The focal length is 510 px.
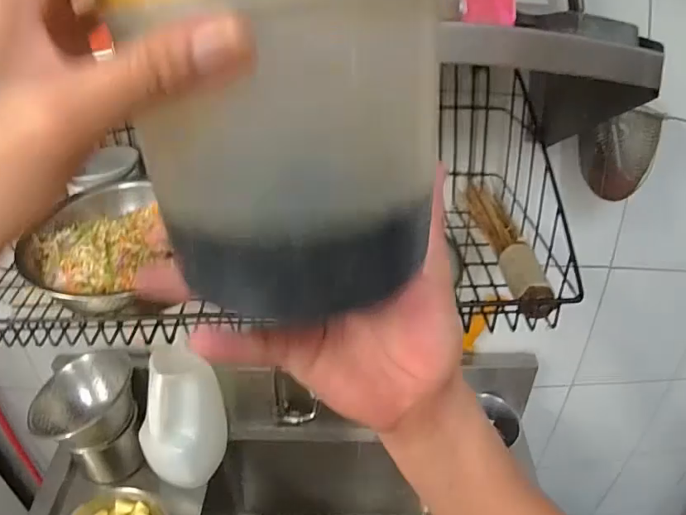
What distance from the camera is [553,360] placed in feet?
3.125

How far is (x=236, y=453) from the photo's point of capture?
997 millimetres

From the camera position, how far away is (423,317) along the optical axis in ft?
0.871

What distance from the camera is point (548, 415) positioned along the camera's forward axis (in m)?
1.023

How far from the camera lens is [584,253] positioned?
82.9 cm

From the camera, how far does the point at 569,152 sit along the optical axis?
0.765m

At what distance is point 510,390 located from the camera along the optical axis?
92.2 cm

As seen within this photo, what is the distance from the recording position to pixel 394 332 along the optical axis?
0.266 meters

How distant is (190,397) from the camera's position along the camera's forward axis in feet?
2.533
